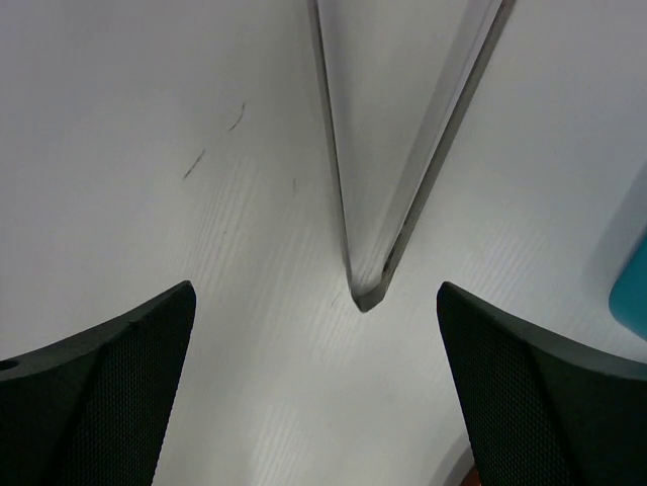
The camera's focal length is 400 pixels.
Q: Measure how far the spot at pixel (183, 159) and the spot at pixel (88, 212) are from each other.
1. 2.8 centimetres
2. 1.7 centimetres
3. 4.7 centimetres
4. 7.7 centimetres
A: 4
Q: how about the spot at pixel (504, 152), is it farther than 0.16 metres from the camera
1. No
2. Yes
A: 2
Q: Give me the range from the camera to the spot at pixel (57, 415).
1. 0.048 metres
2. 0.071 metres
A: 2
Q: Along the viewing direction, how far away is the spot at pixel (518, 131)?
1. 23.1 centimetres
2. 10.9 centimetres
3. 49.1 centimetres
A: 1
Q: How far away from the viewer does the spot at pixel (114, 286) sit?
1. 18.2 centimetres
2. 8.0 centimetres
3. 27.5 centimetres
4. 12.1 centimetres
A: 3
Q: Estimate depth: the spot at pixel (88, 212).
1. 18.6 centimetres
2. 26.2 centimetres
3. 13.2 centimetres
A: 2
